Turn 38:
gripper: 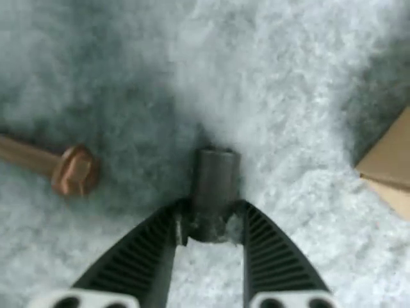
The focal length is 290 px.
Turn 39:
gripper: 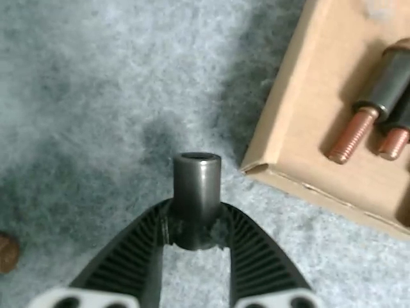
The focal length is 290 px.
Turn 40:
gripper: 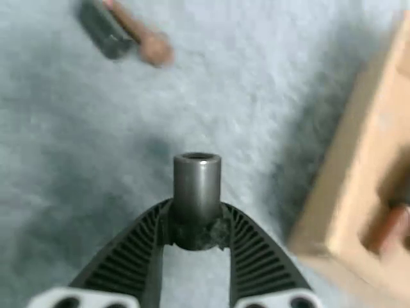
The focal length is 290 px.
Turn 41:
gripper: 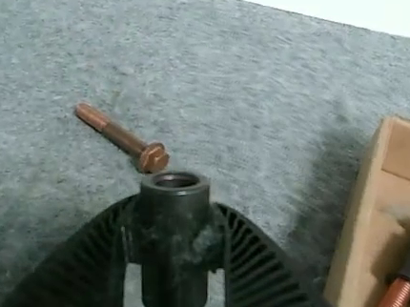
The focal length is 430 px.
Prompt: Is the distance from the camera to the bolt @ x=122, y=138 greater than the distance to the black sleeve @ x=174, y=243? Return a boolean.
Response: true

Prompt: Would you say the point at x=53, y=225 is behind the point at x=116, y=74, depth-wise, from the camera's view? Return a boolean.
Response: false

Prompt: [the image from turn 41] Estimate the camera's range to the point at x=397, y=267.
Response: roughly 0.23 m

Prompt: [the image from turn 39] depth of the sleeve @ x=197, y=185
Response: roughly 0.10 m

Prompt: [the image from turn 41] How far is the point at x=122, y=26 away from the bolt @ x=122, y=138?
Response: roughly 0.14 m

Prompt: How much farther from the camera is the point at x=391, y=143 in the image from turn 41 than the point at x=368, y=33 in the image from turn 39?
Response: 0.10 m

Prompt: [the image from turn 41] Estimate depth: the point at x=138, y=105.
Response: roughly 0.29 m

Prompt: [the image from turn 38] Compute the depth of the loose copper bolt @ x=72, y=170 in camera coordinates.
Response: roughly 0.10 m

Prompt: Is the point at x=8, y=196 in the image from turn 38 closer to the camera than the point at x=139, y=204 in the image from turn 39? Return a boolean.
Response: true

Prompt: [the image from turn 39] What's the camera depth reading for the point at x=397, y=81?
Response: roughly 0.14 m

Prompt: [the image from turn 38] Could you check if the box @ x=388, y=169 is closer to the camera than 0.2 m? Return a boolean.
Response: true

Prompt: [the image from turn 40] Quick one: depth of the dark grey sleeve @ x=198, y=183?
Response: roughly 0.10 m

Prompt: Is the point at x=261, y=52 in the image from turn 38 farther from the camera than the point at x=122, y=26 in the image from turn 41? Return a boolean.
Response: false

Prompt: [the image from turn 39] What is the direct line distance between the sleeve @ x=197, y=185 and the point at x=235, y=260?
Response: roughly 0.03 m

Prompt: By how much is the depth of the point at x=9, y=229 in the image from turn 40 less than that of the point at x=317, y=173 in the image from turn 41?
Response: 0.14 m

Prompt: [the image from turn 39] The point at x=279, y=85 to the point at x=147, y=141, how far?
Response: roughly 0.07 m

